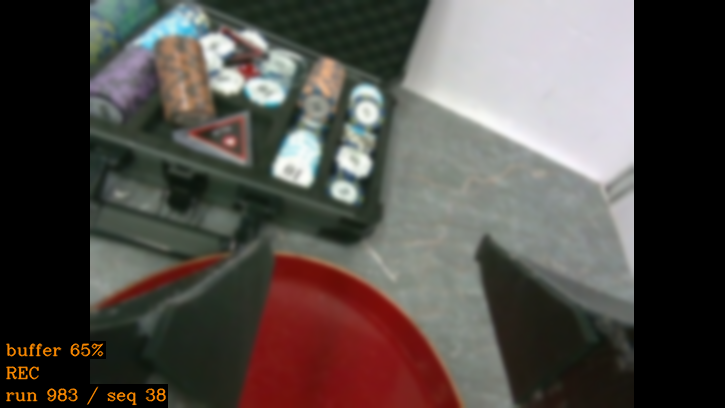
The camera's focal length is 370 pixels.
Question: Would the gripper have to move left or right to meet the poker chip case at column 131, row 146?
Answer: Left

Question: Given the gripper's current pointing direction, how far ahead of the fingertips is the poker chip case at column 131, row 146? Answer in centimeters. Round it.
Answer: 13 centimetres

